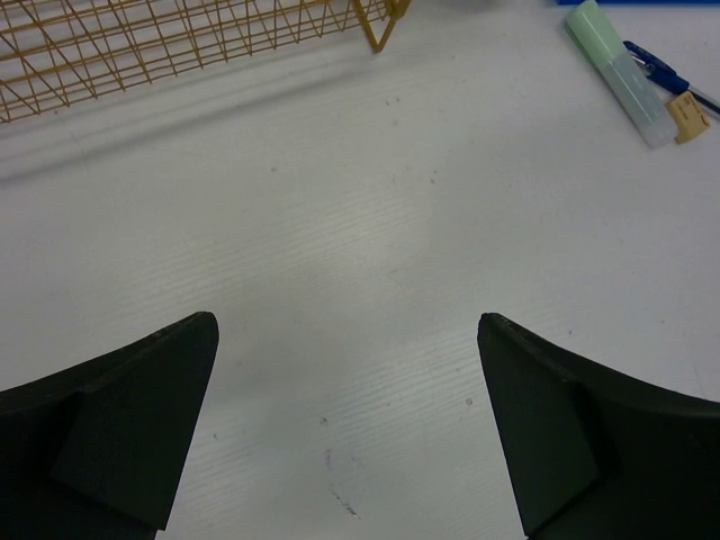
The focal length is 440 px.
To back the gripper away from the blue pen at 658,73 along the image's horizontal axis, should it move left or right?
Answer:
left
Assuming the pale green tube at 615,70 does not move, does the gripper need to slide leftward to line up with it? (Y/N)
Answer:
N
